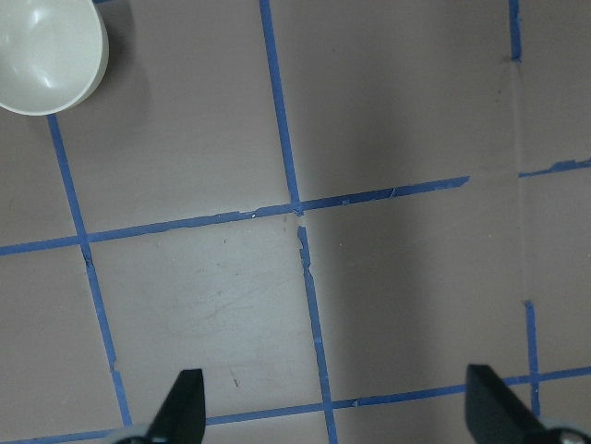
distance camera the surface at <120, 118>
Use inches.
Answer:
17.7 inches.
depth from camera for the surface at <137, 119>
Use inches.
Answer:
17.7 inches.
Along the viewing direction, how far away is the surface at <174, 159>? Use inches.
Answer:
18.0 inches.
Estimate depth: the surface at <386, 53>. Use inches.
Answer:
17.1 inches.
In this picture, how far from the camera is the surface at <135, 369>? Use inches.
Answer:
19.7 inches.
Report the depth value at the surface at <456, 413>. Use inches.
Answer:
19.8 inches.
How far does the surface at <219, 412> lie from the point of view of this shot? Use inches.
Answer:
20.0 inches.
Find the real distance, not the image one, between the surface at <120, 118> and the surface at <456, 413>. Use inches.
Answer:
19.8 inches.
